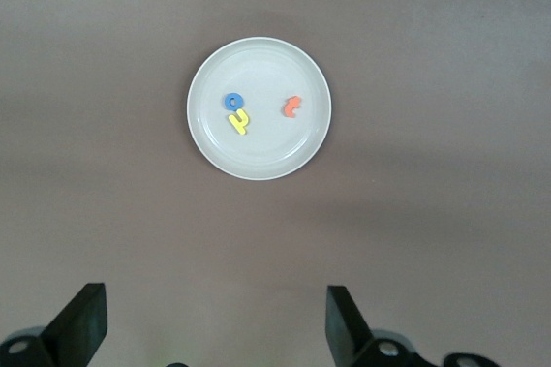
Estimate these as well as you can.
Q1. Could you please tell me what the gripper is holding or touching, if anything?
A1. The gripper does not appear to be holding or touching anything.

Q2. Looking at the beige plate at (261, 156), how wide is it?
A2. 8 inches

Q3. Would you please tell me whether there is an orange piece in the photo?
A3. Yes, there is an orange piece in the photo.

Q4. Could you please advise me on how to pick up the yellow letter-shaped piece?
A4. Please close the fingertips gently around its sides, taking care not to disturb the blue piece right beside it.

